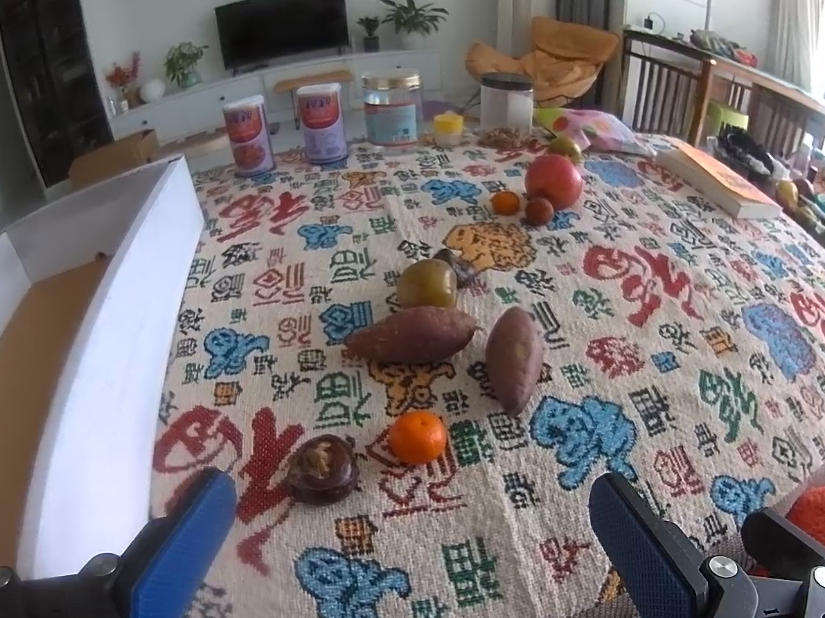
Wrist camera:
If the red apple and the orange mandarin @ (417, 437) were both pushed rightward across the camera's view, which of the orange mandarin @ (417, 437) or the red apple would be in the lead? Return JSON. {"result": "the red apple"}
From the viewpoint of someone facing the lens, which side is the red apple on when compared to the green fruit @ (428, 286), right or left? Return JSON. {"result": "left"}
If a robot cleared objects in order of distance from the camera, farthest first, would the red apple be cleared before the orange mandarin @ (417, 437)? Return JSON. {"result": "yes"}
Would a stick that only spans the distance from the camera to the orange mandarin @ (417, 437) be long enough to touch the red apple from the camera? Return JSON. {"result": "no"}
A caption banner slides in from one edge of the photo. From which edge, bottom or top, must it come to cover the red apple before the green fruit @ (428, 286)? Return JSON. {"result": "top"}
